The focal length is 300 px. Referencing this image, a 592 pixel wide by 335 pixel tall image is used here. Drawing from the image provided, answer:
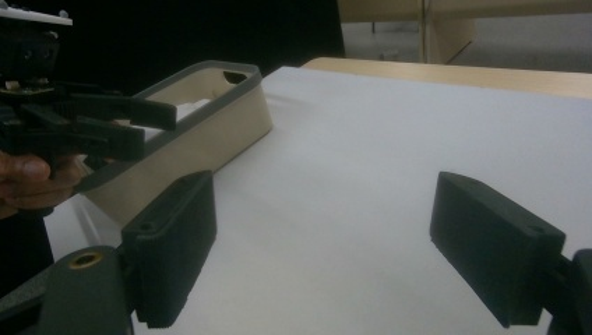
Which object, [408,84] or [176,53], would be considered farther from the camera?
[176,53]

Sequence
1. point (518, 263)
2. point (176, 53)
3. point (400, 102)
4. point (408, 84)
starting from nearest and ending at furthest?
point (518, 263), point (400, 102), point (408, 84), point (176, 53)

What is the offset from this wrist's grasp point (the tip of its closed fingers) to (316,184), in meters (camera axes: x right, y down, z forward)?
(0.014, 0.013, 0.220)

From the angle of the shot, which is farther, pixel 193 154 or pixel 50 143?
pixel 193 154

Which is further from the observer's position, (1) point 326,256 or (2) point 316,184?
(2) point 316,184

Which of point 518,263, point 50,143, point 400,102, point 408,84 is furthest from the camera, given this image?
point 408,84

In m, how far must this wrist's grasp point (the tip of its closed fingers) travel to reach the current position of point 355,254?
0.160

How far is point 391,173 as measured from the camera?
313 millimetres

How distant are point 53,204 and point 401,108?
0.392 m

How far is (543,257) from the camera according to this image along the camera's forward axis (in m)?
0.063

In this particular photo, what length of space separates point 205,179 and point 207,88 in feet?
1.619

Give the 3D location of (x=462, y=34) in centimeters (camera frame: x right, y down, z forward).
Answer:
(106.2, -84.7, 191.3)

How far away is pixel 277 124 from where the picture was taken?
0.460 metres

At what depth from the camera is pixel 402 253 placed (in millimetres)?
241

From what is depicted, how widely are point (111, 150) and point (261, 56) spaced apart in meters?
1.212

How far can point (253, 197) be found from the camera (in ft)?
1.133

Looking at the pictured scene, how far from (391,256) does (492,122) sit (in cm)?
20.5

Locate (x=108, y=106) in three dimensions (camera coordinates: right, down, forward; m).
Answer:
(-0.161, -0.052, 0.260)

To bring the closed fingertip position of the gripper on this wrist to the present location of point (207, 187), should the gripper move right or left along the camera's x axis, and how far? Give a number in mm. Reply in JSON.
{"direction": "left", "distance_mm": 35}

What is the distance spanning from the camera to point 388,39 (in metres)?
2.427

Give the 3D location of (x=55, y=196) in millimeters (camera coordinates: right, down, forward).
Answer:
(-200, 24, 250)

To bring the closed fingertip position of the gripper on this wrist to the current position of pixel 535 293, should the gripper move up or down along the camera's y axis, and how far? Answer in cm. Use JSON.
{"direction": "down", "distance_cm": 2.1}

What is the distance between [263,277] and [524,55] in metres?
2.104

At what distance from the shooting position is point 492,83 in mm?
427

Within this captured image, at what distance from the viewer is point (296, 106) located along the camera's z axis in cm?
48.8

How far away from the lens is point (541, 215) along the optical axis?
9.21 inches

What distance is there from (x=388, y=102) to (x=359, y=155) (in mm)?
120
